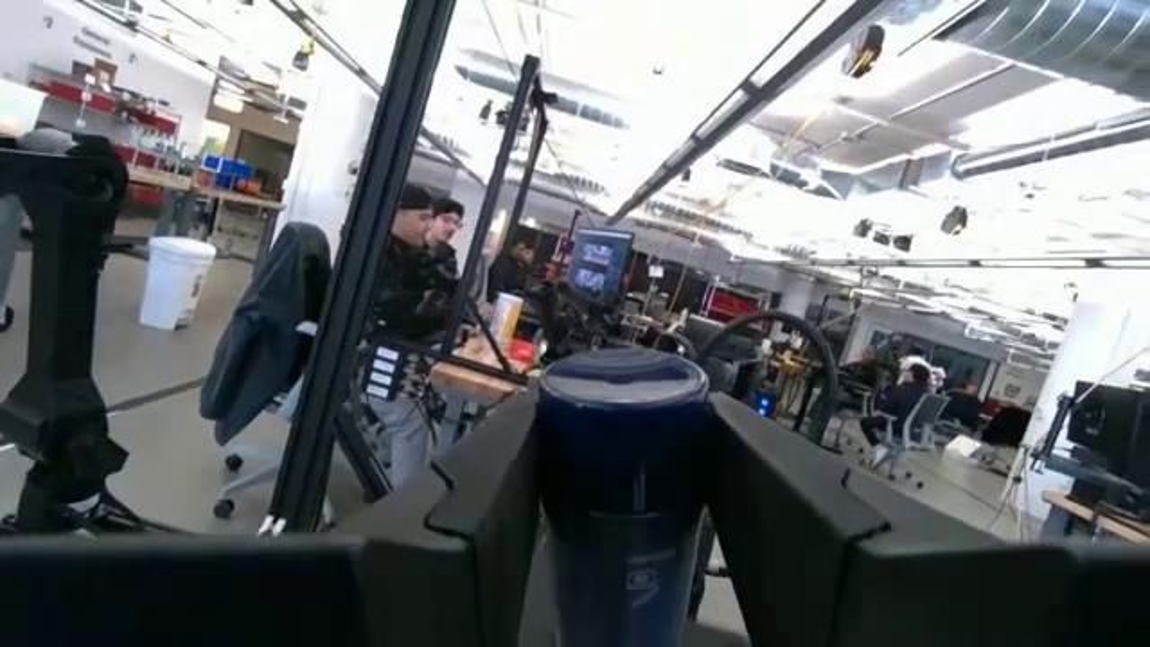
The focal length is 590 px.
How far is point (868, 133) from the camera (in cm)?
460.9
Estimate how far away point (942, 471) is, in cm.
528.6
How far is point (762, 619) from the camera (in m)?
0.08
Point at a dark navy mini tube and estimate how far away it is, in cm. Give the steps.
Location: (619, 486)
Edges: (543, 497), (707, 497)
Size in the image = 707 - 543 = 164 px
Real size ~ 2.8 cm
Distance from the camera = focal length * real size / size in the image = 590 * 2.8 / 164 = 10.1 cm
